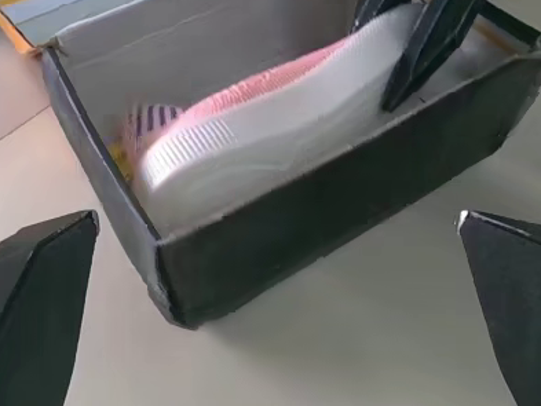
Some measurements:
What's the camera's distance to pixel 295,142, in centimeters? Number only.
22.1
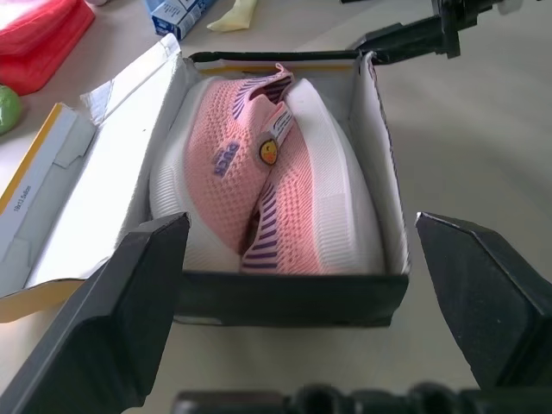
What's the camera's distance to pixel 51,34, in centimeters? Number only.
37.5
